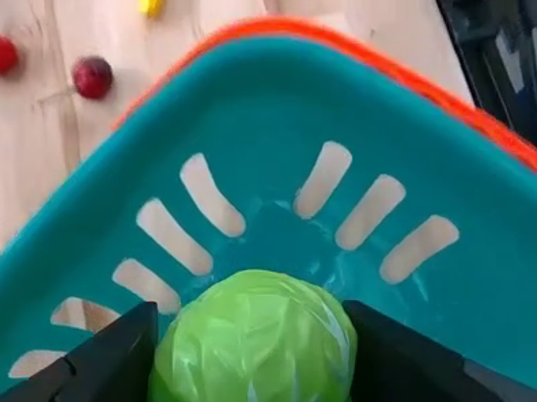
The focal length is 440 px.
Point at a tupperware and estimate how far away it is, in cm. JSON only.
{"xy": [486, 313], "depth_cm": 18.0}
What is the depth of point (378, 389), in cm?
8.6
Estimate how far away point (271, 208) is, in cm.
22.7
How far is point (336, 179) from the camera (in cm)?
20.1
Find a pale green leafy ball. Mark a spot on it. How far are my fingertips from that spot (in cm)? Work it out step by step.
Where the fingertips would meet: pixel (257, 325), depth ≈ 11.0 cm
Pale green leafy ball: pixel (252, 374), depth ≈ 7.8 cm
Ahead = object depth - fingertip depth = 7.8 - 11.0 = -3.2 cm
Right of the fingertips ≈ -0.4 cm
Down from the fingertips ≈ 0.3 cm
Total distance = √(ahead² + right² + down²) = √((-3.2)² + (-0.4)² + 0.3²) = 3.2 cm
